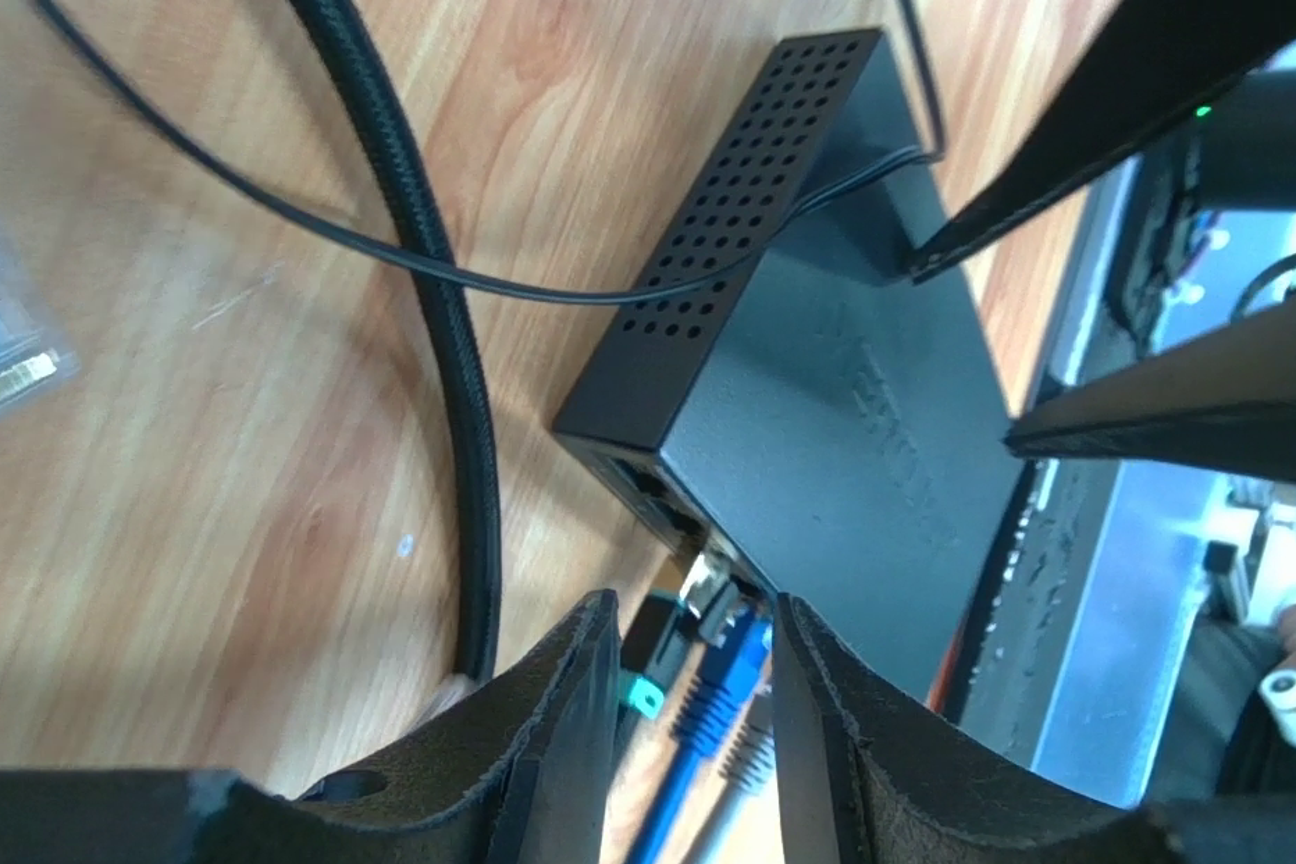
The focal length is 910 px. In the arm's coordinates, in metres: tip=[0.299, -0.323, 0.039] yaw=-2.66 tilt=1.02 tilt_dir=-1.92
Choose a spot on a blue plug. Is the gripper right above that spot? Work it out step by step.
Blue plug: pixel (727, 664)
Spot straight below the gripper: (561, 580)
Offset right in the picture ≈ 0.034 m
Offset up in the picture ≈ -0.026 m
Picture right, in the arm's axes = (cos(yaw), sin(yaw)) = (cos(-2.66), sin(-2.66)) = (-0.886, -0.463)
Picture up, in the arm's axes = (-sin(yaw), cos(yaw)) = (0.463, -0.886)
Move = offset right · picture right + offset up · picture up = 0.034 · (-0.886, -0.463) + (-0.026) · (0.463, -0.886) = (-0.042, 0.007) m
New position = tip + move = (0.299, -0.323) + (-0.042, 0.007) = (0.257, -0.316) m
Distance to move = √((-0.042)² + 0.007²) = 0.043 m
Lined up (within 0.02 m)? 0.043 ≥ 0.02, so no
